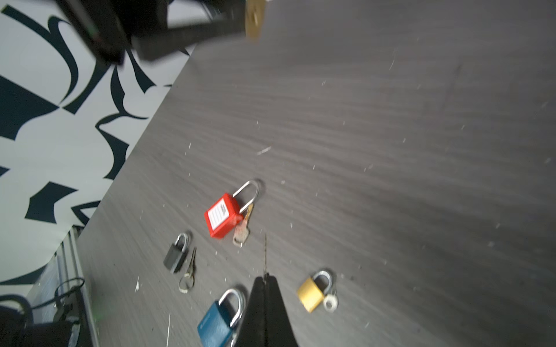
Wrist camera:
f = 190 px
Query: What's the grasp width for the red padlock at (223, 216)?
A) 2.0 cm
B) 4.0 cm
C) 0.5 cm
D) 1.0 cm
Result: B) 4.0 cm
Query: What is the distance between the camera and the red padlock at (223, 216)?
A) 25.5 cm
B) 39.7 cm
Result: A) 25.5 cm
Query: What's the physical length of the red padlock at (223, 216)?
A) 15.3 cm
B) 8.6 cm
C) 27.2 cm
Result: B) 8.6 cm
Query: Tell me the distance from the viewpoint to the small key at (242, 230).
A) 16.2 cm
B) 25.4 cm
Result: B) 25.4 cm
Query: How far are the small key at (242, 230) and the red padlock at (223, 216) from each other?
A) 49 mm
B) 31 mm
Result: B) 31 mm
